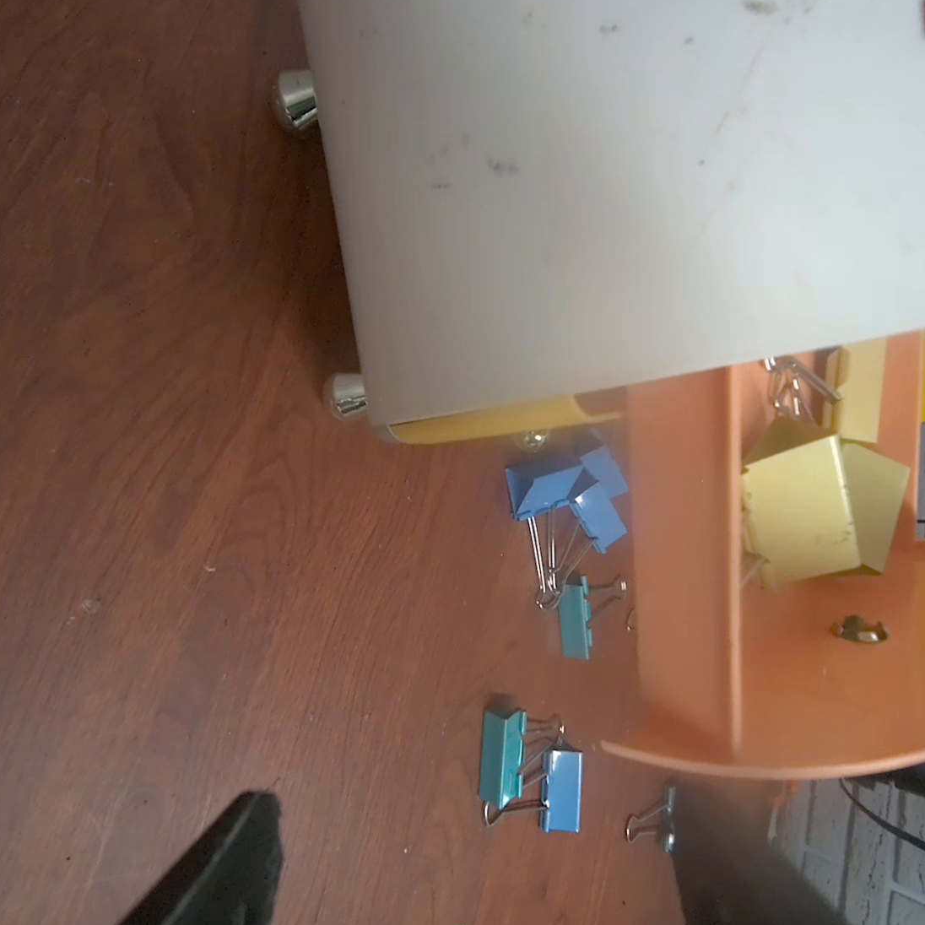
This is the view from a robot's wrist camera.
Query: How far off are the gripper fingertips from the binder clip at column 507, row 765 in meters? Use a full sentence.
Result: From the end effector fingertips to the binder clip at column 507, row 765 it is 0.289 metres.
